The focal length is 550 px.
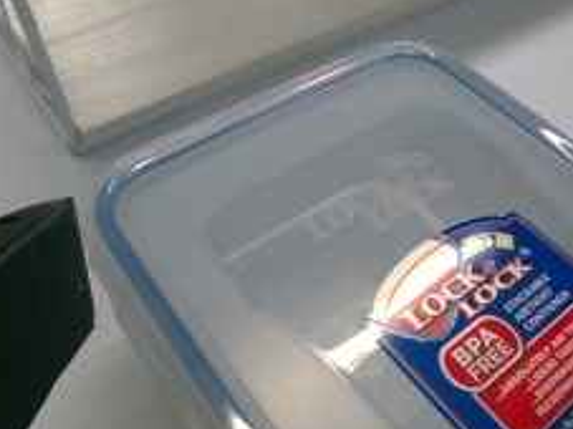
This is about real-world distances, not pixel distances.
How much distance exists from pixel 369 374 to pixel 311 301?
21mm

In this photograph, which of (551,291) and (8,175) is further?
(8,175)

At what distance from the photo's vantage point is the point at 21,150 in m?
0.241

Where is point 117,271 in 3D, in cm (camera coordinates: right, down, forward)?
(-3.9, 1.3, 12.9)

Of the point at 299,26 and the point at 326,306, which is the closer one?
the point at 326,306

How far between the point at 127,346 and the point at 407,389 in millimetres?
110

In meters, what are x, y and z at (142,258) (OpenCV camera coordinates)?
(-0.034, 0.010, 0.129)

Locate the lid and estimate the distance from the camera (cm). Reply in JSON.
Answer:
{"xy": [362, 352], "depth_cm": 11.5}

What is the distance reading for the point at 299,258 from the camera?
5.07 inches

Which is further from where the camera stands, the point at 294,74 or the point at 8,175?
the point at 294,74

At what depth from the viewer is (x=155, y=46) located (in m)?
0.264

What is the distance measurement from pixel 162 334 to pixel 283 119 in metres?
0.069

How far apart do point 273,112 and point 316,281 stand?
54mm

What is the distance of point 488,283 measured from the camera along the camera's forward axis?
0.123m

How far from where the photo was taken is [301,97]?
0.159 meters

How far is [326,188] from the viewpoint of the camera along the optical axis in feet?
0.462

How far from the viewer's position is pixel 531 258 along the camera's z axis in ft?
0.419

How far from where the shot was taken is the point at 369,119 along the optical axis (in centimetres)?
15.6
